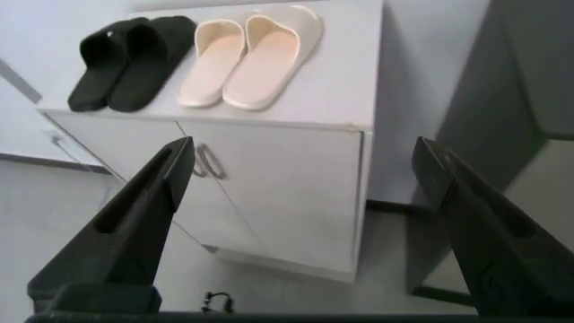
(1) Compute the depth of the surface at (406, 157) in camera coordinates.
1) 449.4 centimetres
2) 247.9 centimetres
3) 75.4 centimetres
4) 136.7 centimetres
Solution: 3
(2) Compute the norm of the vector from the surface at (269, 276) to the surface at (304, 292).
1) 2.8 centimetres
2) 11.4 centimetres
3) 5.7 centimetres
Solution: 2
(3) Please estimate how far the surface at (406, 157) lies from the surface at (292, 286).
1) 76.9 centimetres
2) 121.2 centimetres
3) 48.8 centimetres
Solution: 3
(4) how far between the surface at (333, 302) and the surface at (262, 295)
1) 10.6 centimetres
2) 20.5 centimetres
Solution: 2
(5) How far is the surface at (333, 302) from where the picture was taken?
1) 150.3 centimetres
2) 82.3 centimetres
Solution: 2
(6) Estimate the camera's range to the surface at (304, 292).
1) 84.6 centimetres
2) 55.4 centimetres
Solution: 1
